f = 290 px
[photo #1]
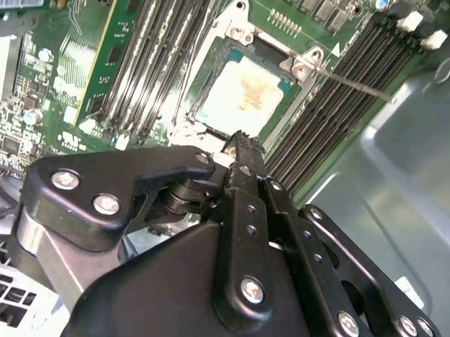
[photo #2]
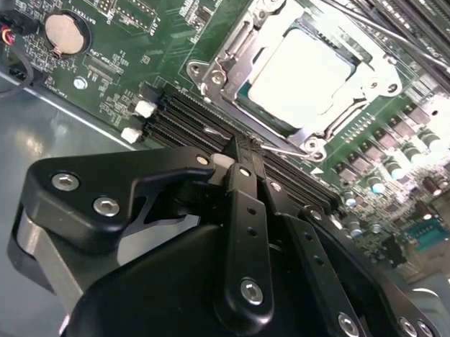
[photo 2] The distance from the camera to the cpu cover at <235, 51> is 146 mm.
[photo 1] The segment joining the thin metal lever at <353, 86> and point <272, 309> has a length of 172 mm.
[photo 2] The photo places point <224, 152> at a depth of 152 mm.
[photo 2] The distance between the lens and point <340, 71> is 146 mm.
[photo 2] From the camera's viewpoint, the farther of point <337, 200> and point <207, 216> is point <337, 200>.
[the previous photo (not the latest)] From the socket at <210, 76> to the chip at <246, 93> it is 25 mm.
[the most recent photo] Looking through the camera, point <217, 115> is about 174 mm away.
